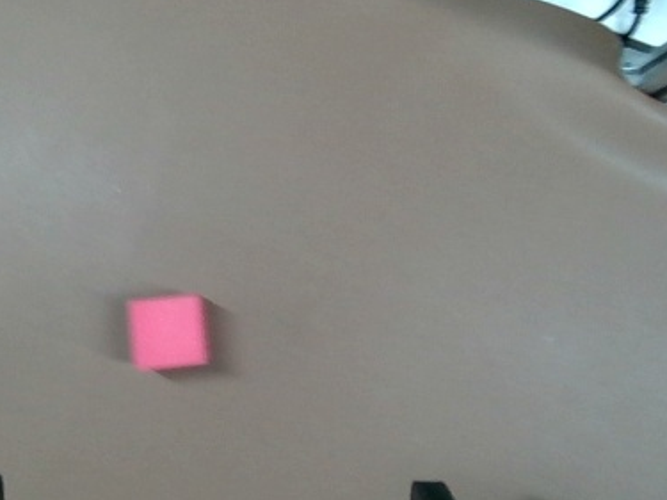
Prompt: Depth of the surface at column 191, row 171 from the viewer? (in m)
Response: ~0.651 m

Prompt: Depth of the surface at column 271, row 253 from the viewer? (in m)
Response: ~0.653 m

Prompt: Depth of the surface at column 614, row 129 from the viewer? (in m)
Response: ~0.701 m

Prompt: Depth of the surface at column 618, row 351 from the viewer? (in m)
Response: ~0.682 m

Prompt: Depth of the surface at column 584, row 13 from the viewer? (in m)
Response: ~0.707 m

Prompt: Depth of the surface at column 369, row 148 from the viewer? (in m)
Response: ~0.672 m

